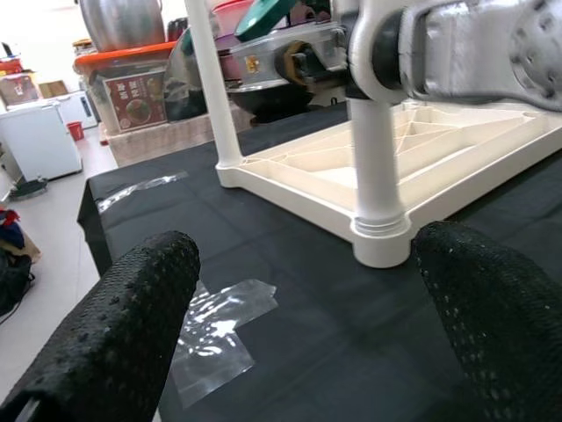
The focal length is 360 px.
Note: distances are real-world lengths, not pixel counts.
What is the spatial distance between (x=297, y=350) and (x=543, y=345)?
0.690ft

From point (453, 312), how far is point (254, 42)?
3.793 feet

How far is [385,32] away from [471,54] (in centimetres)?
5.9

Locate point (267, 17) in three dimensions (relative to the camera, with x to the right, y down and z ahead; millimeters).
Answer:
(-45, -569, 1039)

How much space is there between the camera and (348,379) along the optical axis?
0.738 feet

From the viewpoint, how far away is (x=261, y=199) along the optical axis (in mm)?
506

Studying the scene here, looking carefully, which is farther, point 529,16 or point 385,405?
point 385,405

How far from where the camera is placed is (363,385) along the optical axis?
21.9cm

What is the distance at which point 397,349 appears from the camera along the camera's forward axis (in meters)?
0.238

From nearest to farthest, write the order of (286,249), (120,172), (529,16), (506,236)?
1. (529,16)
2. (506,236)
3. (286,249)
4. (120,172)

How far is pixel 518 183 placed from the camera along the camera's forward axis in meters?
0.399

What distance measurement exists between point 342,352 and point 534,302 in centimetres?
19.8

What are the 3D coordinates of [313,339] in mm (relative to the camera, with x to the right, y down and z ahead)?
(22, 94, 260)

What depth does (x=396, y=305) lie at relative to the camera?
0.892 feet

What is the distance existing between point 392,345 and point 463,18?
201 mm

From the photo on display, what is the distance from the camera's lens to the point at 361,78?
238 millimetres

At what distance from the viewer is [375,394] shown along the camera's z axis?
0.213 m

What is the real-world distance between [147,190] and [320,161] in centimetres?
31.6

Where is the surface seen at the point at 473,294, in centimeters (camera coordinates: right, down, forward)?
(4.1, 1.8, 7.5)

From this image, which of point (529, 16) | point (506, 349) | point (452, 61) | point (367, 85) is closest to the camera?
point (506, 349)

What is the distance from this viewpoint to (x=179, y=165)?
734 millimetres

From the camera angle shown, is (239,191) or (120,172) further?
(120,172)
